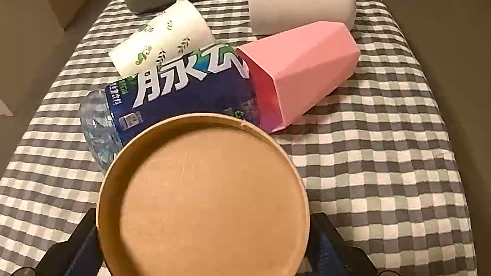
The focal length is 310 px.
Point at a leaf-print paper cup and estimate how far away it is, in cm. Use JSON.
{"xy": [163, 36], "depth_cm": 23.4}
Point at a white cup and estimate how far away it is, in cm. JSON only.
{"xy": [299, 2], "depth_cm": 25.0}
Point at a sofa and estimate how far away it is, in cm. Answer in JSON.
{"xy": [446, 34], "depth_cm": 54.9}
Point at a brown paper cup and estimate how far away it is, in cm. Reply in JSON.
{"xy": [203, 221], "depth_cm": 10.2}
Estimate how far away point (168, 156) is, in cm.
11.0
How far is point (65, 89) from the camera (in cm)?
31.0
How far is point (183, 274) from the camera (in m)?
0.096
